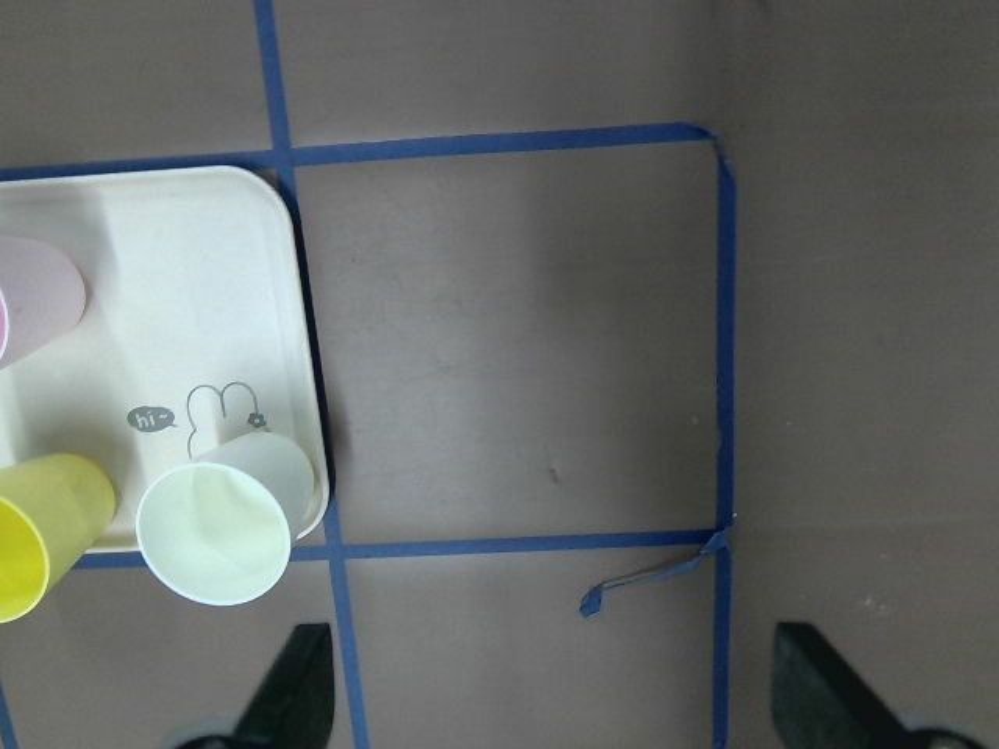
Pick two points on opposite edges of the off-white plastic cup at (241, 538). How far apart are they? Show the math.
True size ≈ 7.6 cm
Edge pixels: (199, 455), (266, 588)
Size in the image = √((266 − 199)² + (588 − 455)²) = 149 px
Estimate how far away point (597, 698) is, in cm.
47.3
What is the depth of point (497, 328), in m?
0.414
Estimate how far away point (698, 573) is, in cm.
44.9
